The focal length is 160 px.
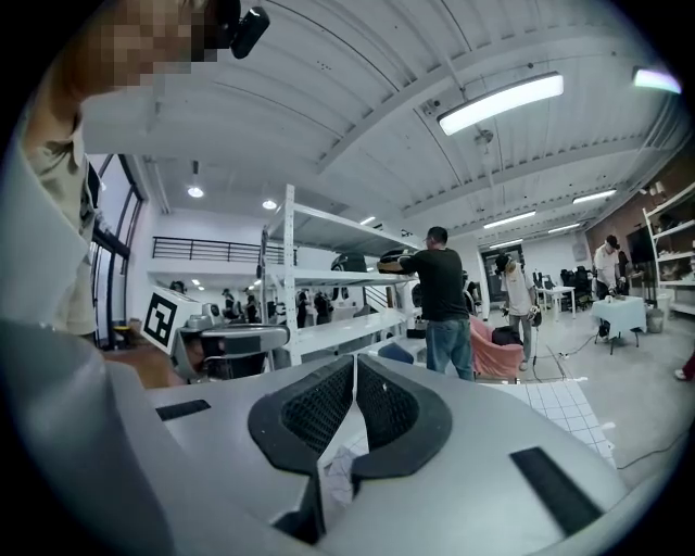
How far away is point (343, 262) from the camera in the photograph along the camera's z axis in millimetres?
1561

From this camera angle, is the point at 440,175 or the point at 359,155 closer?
the point at 359,155

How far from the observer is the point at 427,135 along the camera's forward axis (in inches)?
56.08

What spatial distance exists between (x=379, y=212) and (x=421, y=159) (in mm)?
1124

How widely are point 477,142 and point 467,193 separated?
1.379m

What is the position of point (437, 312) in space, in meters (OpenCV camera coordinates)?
(0.691, 0.301, 1.259)

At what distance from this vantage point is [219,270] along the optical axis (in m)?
5.609

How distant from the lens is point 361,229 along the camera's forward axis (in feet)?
4.671

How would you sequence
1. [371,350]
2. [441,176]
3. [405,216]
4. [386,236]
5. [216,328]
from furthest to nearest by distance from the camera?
1. [405,216]
2. [441,176]
3. [371,350]
4. [386,236]
5. [216,328]

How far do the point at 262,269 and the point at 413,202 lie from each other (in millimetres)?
2885

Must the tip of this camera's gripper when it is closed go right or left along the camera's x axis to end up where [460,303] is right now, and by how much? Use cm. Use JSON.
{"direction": "right", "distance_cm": 92.2}

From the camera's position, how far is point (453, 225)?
406.6 cm

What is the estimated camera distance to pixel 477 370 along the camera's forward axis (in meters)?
1.417

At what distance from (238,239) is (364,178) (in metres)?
6.311

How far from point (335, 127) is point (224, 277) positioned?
23.714 ft

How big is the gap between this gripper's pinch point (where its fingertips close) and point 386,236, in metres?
1.626

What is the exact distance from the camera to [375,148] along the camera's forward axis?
1649 millimetres

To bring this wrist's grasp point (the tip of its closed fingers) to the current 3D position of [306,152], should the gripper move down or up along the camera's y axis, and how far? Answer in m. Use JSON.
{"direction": "up", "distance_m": 1.501}

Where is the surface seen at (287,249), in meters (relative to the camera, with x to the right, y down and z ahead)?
(-0.377, -0.152, 0.884)

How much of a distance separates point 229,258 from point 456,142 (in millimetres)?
7865

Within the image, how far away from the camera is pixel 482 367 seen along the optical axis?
1.374m

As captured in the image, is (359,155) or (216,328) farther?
(359,155)

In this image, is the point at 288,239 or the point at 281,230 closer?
the point at 288,239

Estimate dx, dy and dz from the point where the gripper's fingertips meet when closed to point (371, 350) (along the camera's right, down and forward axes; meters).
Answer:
(0.227, 0.846, 1.766)

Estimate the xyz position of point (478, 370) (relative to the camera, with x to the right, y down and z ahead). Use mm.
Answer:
(1386, 1058, 1410)

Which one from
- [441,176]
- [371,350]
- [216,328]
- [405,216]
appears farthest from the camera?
[405,216]

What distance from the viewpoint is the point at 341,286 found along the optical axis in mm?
1886
